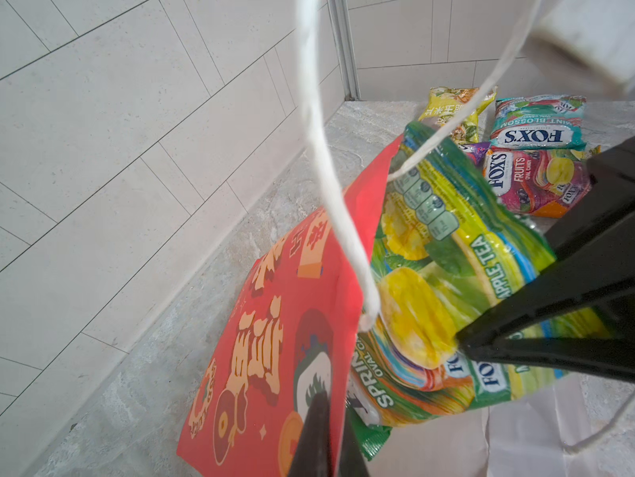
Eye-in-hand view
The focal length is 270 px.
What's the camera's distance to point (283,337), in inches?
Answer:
Depth: 5.7 in.
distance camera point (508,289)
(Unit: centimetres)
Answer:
Maybe 11.0 cm.
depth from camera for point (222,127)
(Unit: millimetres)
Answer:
Depth: 530 mm.
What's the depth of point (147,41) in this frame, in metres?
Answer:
I'd say 0.411 m.
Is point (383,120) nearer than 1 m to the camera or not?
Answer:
Yes
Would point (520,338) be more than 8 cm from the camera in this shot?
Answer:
Yes
